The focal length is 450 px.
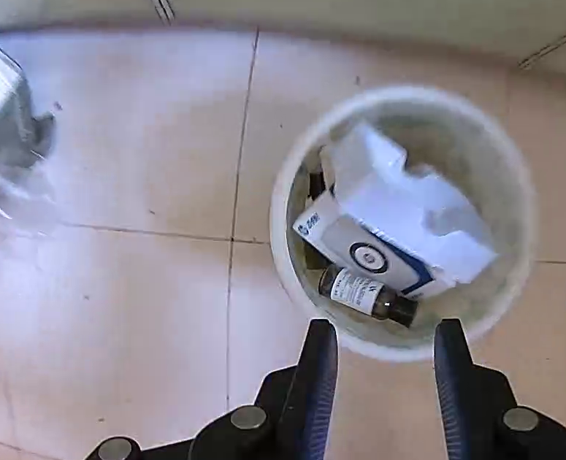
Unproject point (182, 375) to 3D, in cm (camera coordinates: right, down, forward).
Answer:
(-11.2, 15.1, 45.1)

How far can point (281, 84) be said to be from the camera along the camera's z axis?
447mm

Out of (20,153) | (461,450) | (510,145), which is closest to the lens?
(461,450)

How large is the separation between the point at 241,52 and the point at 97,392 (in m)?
0.397

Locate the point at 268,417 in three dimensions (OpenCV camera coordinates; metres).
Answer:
(-0.004, 0.036, 0.082)

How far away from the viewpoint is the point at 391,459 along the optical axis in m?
0.456

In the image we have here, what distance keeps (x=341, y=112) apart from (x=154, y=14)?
23.1cm

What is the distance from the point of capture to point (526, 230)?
0.278 meters

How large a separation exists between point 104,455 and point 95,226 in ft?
1.354

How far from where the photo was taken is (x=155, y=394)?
45.1 cm

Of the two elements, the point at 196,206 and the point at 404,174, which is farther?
the point at 196,206

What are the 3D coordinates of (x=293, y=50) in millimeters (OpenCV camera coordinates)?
(5, -187, 445)

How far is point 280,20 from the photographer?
0.381m

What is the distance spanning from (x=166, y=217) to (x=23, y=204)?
16.1 centimetres

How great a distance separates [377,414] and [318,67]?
376 mm

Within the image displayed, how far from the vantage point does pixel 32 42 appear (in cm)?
43.8

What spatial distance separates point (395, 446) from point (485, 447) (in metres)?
0.451

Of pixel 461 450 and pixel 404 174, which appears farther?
pixel 404 174

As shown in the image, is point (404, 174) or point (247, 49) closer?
point (404, 174)

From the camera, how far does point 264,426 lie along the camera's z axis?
7.9cm

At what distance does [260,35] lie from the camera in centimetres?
44.4

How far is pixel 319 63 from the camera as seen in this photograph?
0.446m

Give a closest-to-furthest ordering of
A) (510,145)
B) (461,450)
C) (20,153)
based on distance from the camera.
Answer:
(461,450), (510,145), (20,153)
